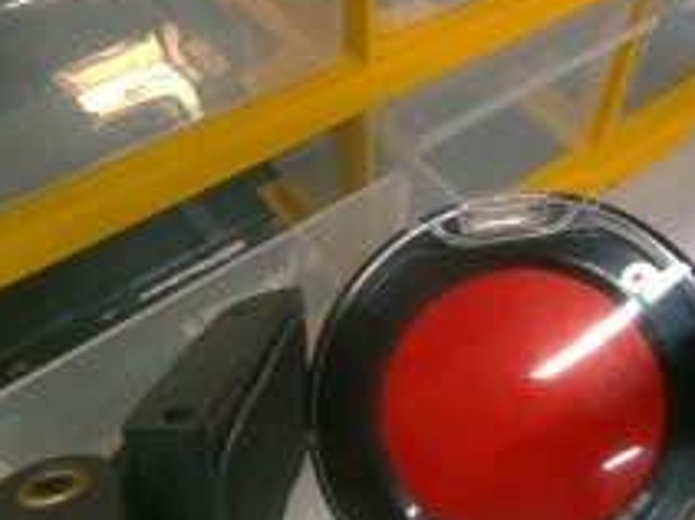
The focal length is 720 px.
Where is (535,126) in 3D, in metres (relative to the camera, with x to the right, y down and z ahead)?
(0.071, -0.050, 0.263)

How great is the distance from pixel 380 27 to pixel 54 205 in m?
0.086

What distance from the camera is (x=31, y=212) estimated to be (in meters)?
0.151

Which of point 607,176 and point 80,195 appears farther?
point 607,176

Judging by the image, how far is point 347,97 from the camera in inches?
7.06

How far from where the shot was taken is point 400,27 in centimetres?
18.4

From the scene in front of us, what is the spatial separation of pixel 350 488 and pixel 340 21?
11.8cm

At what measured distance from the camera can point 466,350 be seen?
0.086m

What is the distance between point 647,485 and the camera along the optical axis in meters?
0.083

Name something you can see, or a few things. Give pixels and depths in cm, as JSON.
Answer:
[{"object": "round compact", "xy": [525, 429], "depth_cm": 8.5}]

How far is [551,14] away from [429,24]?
4.3 centimetres

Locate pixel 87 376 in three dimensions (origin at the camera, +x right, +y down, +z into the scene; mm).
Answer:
(-54, 25, 159)

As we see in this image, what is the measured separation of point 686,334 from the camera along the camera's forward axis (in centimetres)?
8.3

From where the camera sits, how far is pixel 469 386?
86 millimetres

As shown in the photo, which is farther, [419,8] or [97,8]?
[419,8]

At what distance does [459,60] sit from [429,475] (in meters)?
0.135

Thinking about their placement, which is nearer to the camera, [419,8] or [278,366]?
[278,366]

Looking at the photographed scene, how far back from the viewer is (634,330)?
0.274 feet
